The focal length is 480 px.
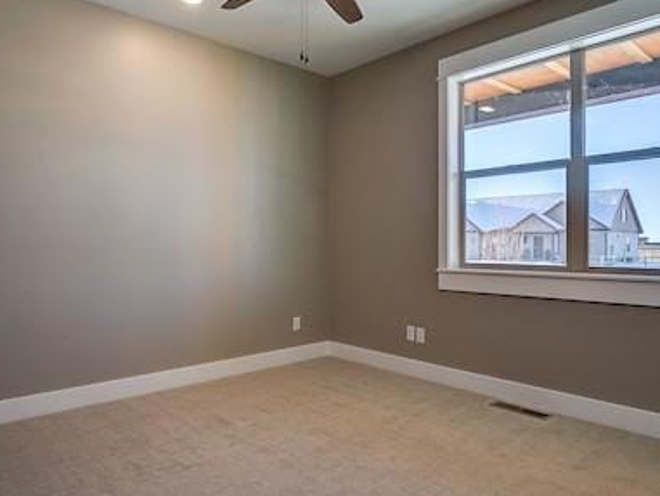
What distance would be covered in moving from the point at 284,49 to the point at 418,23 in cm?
117

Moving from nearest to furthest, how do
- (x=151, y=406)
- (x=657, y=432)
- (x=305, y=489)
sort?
(x=305, y=489) < (x=657, y=432) < (x=151, y=406)

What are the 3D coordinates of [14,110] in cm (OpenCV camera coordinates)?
(-196, -86, 300)

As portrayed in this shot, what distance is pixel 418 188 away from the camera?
4044 millimetres

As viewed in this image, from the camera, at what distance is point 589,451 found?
2.55 metres

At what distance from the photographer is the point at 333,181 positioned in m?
4.79

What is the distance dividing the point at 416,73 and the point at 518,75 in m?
0.87

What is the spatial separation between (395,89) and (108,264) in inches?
108

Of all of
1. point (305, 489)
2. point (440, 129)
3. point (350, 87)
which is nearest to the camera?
point (305, 489)

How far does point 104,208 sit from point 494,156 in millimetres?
2886

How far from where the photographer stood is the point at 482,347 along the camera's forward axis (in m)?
3.58

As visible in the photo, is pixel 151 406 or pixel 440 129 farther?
pixel 440 129

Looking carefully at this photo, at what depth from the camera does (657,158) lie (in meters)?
2.79

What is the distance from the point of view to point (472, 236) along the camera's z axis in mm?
3798

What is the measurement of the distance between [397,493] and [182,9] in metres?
3.36

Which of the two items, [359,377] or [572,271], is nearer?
[572,271]

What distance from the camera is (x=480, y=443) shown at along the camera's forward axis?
2.66m

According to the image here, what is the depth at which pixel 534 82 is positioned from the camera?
343cm

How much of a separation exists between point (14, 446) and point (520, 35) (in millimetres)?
4025

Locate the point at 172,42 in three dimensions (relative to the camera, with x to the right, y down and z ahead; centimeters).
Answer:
(-121, -158, 370)

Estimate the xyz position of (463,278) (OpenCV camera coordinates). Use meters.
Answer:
(1.03, 0.23, 3.69)

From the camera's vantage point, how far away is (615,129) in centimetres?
298

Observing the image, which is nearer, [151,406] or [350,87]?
[151,406]
